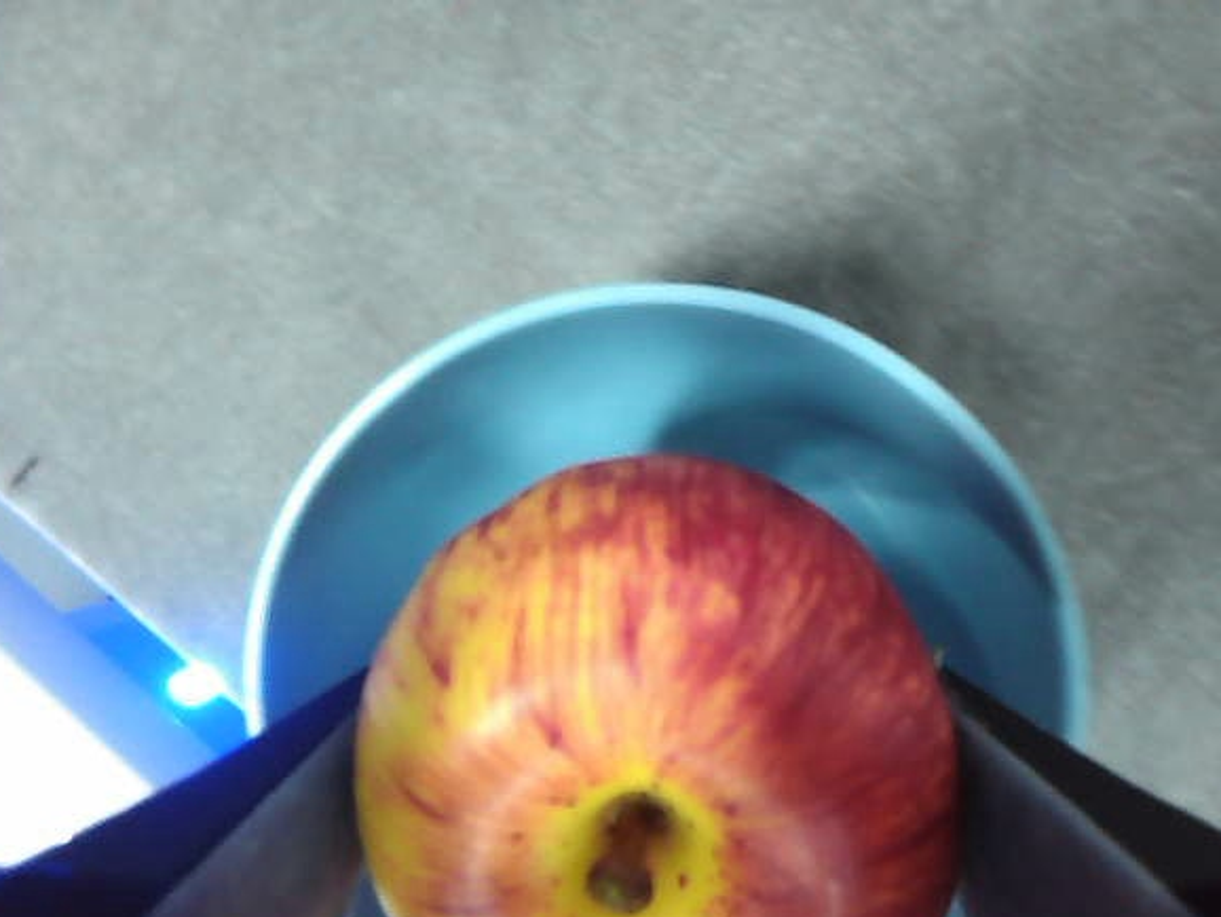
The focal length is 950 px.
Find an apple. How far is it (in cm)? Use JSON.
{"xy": [653, 708], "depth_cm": 8.8}
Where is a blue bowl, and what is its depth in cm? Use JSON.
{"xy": [569, 379], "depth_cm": 15.9}
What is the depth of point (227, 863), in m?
0.086
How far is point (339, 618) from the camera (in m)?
0.155
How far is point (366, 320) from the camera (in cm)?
18.6
